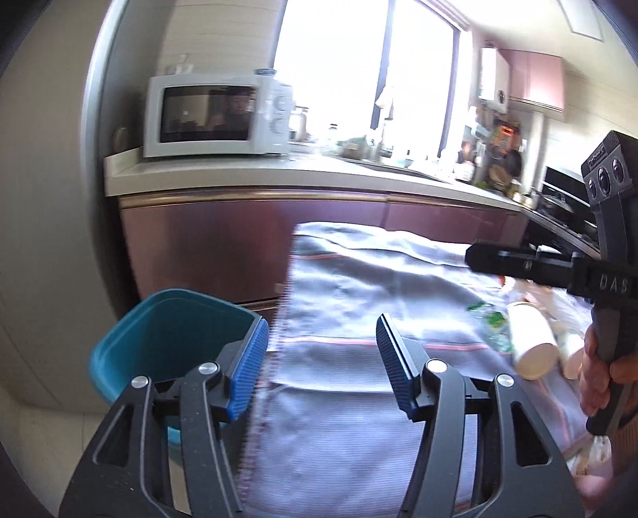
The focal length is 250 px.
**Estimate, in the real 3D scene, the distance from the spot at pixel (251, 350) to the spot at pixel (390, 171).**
I get 127.7 cm.

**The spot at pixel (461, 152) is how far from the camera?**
Its depth is about 152.7 cm.

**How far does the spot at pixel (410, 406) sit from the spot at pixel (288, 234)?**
Roughly 58.8 cm.

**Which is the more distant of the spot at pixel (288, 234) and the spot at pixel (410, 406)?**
The spot at pixel (288, 234) is deeper.

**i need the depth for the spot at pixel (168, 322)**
That's 31.5 cm.

